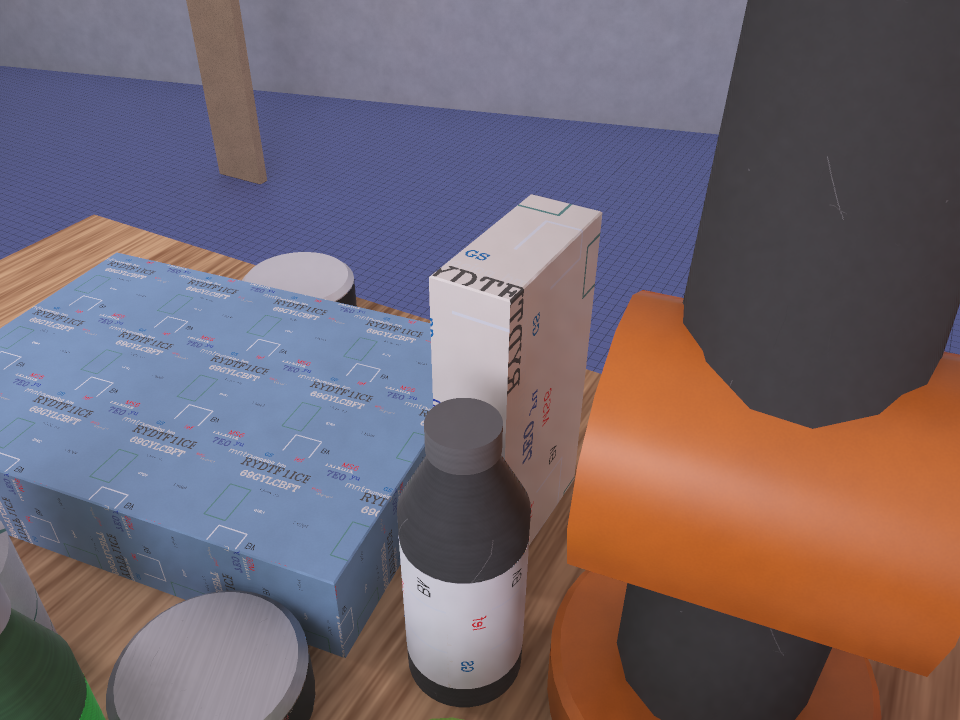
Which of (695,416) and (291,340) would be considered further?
(291,340)

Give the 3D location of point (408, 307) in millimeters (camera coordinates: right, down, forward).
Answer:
(-196, -144, 2238)

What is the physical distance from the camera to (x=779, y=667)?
0.966 ft

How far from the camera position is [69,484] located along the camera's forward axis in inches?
16.12

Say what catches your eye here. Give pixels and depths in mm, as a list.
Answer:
- bottle (464,558): 314 mm

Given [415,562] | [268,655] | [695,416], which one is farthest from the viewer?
[268,655]

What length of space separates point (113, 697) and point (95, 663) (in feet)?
0.200

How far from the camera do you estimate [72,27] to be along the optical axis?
12.238ft

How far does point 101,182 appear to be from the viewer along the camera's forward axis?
9.440 feet

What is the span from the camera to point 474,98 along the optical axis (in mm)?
3455

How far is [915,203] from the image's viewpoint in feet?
0.722

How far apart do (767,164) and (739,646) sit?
167 mm

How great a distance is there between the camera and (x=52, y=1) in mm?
3680

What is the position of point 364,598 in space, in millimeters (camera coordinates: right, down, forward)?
(-57, 117, 401)

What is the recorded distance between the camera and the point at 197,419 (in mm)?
450

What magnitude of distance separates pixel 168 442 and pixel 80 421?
56mm

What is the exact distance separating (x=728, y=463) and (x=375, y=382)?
0.270 m

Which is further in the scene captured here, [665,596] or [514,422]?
[514,422]
